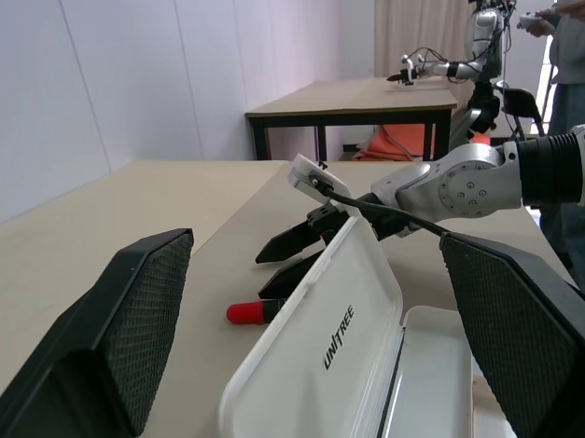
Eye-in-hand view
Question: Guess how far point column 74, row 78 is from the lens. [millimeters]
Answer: 693 millimeters

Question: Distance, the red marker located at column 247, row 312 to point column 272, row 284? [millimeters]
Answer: 37 millimeters

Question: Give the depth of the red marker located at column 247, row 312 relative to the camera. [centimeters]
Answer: 32.5 centimeters

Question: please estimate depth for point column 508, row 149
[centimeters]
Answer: 30.0 centimeters

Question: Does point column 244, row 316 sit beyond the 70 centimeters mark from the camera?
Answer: Nope

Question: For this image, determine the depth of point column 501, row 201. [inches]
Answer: 12.0 inches

